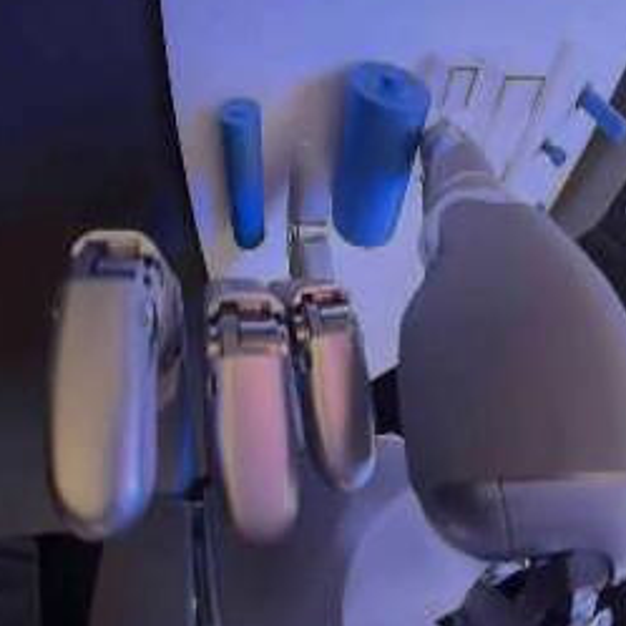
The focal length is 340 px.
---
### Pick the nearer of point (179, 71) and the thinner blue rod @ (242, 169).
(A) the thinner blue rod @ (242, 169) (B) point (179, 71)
B

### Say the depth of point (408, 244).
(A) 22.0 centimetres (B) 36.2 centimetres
A

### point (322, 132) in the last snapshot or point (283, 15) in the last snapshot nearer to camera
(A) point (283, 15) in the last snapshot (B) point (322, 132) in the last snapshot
A

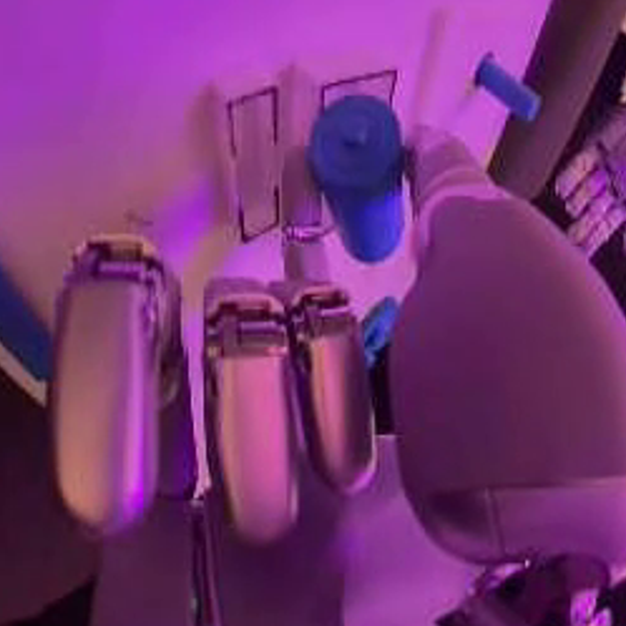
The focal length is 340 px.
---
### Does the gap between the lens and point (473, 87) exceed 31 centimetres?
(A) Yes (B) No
B

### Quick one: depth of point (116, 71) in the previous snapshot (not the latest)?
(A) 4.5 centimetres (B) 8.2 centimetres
B

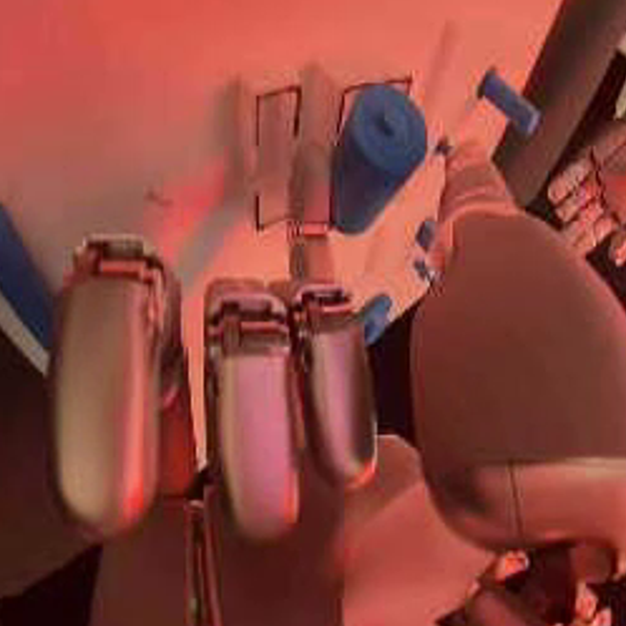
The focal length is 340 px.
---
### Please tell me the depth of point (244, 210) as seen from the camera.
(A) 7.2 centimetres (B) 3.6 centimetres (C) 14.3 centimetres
C

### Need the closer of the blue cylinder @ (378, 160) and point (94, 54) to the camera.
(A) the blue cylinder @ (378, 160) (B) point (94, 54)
B

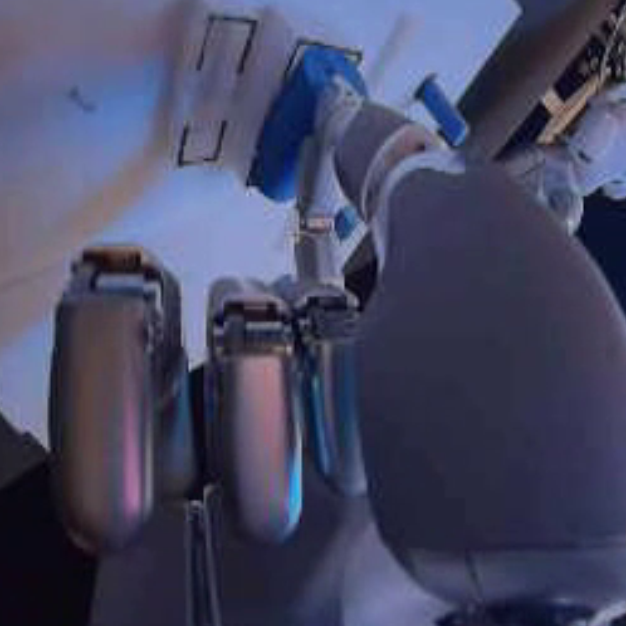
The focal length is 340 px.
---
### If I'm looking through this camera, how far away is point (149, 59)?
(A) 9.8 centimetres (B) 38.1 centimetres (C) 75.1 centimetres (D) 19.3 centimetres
A

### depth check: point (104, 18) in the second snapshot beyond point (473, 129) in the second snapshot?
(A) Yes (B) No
B

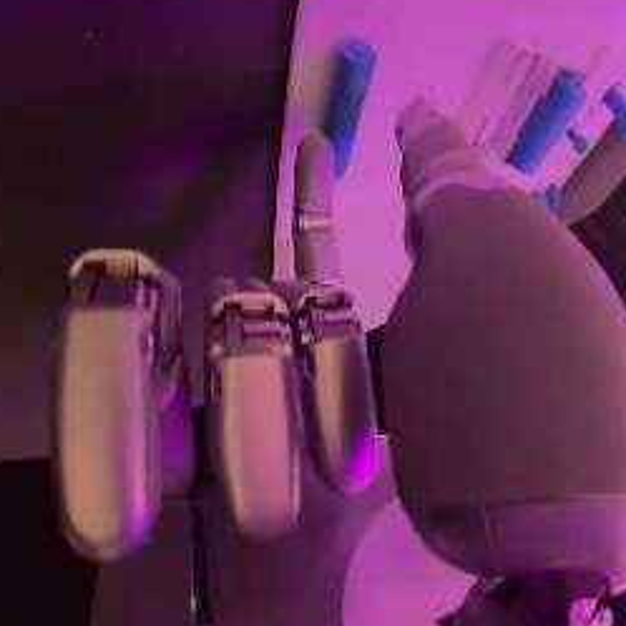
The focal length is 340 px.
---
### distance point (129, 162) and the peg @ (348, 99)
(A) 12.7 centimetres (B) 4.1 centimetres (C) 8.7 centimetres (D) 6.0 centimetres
C

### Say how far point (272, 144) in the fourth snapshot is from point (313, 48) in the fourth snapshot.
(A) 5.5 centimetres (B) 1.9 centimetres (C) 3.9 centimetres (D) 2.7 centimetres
C

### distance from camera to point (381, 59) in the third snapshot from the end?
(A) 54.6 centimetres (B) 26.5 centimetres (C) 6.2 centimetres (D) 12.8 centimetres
D

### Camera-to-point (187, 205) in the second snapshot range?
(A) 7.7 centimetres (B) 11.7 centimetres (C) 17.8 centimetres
B

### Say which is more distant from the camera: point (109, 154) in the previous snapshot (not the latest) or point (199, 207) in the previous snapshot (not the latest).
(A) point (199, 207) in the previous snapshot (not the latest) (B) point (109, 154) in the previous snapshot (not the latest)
A

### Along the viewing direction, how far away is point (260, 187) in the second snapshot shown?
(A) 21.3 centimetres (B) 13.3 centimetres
B

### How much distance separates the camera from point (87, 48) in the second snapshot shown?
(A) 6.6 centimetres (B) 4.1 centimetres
A

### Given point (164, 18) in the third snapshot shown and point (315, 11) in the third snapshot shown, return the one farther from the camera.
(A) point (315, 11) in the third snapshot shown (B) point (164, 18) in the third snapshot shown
A

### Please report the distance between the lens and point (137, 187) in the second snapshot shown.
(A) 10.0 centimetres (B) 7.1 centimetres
A

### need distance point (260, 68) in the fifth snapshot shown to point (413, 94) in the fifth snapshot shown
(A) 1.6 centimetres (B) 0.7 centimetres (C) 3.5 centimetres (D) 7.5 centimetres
D

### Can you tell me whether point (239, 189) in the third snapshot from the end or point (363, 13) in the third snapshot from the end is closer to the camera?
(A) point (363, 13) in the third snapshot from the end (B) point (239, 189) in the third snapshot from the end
A

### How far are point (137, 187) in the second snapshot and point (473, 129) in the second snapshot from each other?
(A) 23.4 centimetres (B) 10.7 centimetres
A

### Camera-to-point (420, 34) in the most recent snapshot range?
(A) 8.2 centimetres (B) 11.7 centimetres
B

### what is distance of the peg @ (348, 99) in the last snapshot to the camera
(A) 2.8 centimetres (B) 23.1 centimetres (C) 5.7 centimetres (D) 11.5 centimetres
D

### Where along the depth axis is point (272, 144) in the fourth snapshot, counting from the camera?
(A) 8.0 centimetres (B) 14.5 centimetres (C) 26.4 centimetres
B

